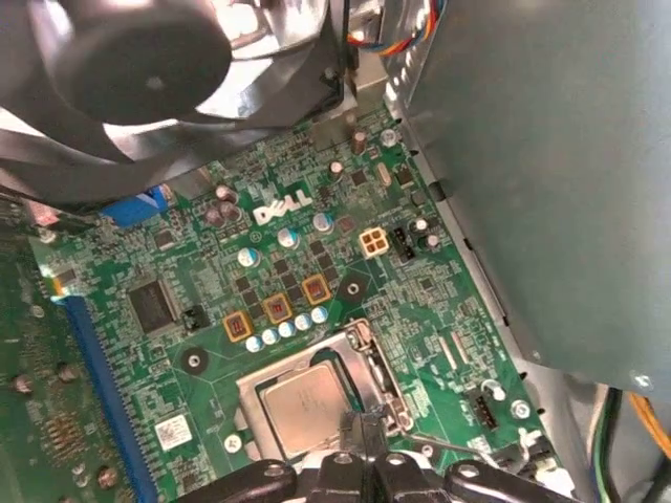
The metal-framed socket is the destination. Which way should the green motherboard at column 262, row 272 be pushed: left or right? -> right
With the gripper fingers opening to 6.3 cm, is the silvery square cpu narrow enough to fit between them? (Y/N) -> Y
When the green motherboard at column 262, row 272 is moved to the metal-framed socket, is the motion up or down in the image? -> down
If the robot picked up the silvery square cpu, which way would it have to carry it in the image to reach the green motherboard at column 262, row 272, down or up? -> up
